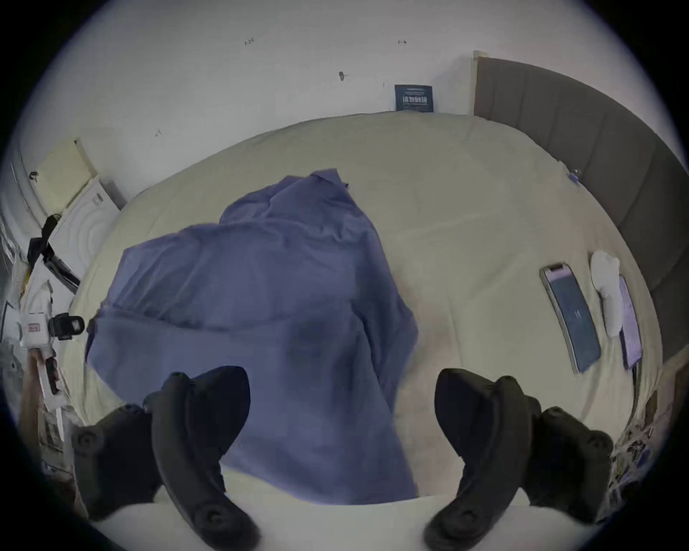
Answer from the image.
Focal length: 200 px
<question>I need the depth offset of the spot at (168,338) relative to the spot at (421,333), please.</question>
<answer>It's 1.3 inches deeper.</answer>
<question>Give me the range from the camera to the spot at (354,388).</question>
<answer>About 5.9 inches from the camera.</answer>
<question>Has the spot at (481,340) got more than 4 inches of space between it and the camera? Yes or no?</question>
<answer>Yes.</answer>
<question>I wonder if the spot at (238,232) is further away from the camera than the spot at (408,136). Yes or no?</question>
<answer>No.</answer>
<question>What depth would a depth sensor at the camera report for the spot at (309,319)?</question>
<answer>Close to 7.4 inches.</answer>
